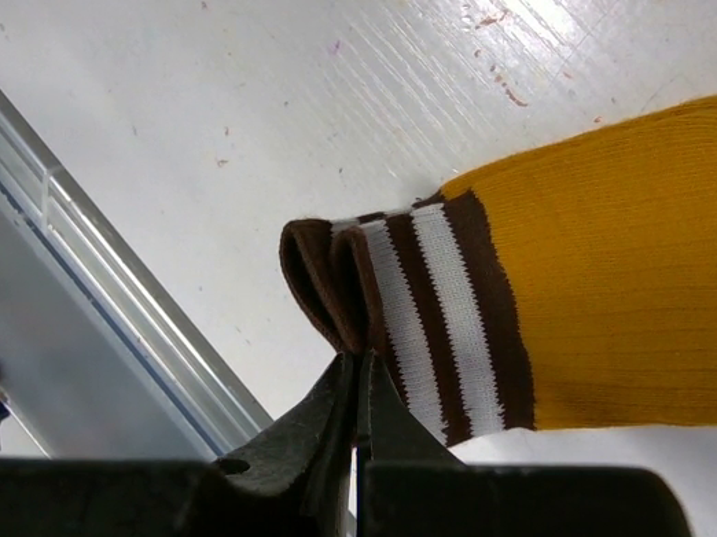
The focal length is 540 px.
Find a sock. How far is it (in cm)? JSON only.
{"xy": [605, 278], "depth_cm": 13.1}
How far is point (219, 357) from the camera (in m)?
0.30
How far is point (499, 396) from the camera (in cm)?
15.4
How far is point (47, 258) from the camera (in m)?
0.37
